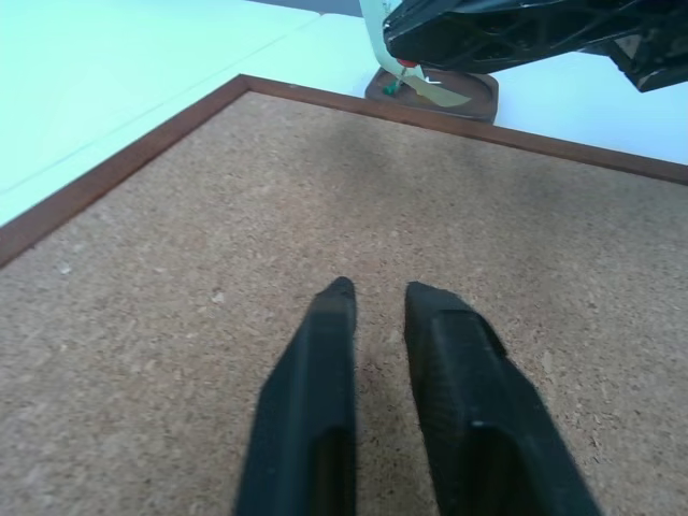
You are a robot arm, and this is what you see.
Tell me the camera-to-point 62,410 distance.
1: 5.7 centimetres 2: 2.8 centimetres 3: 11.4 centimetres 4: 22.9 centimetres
3

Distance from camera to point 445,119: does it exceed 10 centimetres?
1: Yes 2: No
1

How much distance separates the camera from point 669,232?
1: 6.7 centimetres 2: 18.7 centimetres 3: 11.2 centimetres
2

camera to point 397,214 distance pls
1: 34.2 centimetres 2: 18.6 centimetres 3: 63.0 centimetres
2

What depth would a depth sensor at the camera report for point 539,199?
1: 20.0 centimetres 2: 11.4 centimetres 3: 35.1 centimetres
1

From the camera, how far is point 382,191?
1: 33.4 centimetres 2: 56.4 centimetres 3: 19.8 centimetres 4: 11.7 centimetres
3

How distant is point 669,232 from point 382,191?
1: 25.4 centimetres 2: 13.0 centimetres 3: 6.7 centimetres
2

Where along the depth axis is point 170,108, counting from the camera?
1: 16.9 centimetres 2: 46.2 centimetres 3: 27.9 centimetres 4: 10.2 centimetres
3

